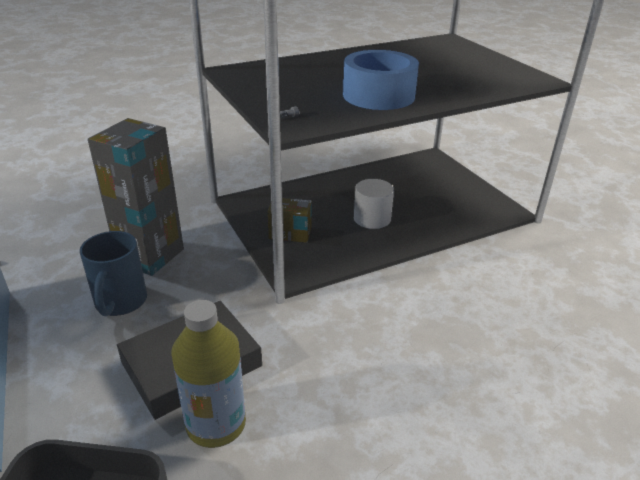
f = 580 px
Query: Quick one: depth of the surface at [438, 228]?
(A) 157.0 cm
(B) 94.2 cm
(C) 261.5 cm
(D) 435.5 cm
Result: (B) 94.2 cm
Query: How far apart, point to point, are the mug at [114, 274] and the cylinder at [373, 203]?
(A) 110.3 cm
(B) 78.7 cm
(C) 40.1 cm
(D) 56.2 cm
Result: (C) 40.1 cm
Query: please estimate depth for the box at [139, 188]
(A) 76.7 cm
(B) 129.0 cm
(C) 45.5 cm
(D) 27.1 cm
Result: (A) 76.7 cm
